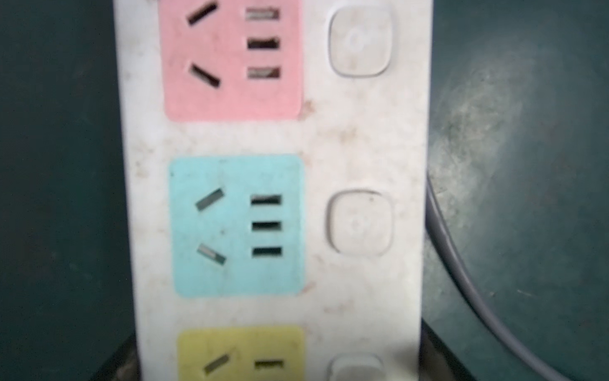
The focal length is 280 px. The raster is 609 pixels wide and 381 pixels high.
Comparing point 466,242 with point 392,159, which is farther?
point 466,242

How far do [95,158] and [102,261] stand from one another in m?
0.03

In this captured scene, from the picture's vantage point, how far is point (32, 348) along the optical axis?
93 mm

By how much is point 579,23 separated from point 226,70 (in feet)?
0.41

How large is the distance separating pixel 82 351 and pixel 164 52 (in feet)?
0.35

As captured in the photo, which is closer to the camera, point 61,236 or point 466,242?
point 61,236

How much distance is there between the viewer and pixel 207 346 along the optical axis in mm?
71

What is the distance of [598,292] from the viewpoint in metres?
0.13

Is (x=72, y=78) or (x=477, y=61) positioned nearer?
(x=72, y=78)

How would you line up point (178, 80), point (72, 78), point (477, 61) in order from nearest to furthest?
1. point (178, 80)
2. point (72, 78)
3. point (477, 61)

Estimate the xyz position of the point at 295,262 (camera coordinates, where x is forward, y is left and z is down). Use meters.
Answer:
(0.072, 0.003, 0.017)

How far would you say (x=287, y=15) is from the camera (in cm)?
6.4

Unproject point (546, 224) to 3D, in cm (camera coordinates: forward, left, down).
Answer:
(11.9, -8.9, 1.2)

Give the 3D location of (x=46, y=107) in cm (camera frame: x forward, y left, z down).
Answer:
(8.3, 8.8, -2.6)

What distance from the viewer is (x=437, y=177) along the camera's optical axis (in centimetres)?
10.9

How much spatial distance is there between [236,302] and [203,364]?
0.061 ft

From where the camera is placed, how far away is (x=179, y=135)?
0.209 ft

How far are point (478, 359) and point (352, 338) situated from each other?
74 millimetres

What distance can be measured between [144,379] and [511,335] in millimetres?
130

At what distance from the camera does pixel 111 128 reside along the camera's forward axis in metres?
0.09

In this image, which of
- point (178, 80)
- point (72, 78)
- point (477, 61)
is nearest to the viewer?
point (178, 80)

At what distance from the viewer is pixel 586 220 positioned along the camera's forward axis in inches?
4.77

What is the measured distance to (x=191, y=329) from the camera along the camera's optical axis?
70 millimetres
